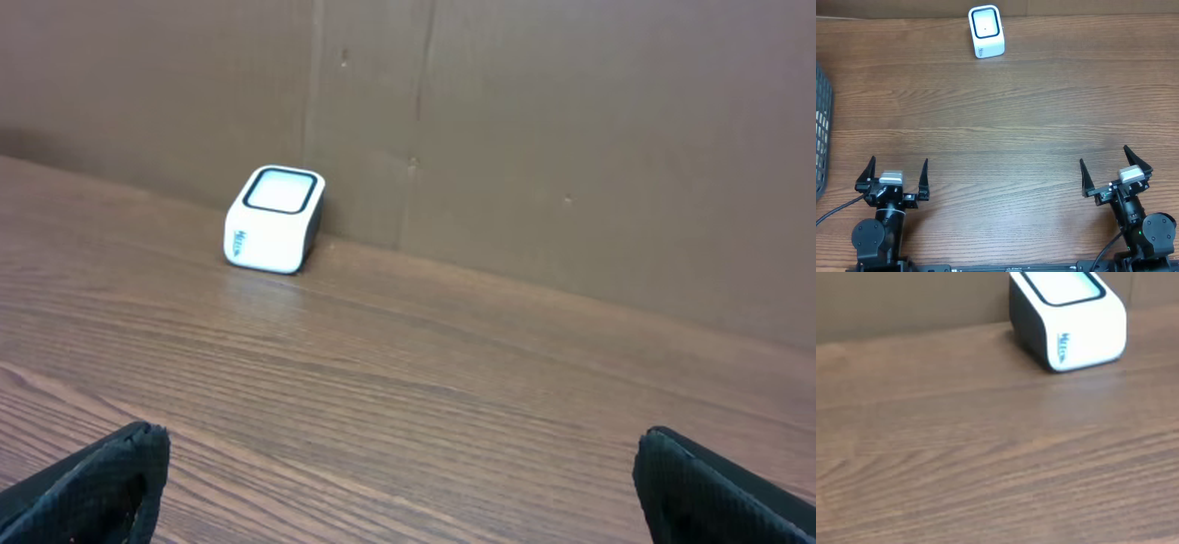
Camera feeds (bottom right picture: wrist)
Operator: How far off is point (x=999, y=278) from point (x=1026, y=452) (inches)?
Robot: I get 11.4 in.
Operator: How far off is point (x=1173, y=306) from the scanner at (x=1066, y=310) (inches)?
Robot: I get 9.1 in.
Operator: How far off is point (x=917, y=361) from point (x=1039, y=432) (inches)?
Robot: I get 7.3 in.
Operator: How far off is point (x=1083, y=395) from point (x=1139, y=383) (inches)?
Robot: I get 2.4 in.
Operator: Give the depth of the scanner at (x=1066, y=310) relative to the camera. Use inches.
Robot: Its depth is about 19.6 in.
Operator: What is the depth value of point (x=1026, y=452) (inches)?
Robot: 15.9 in from the camera.
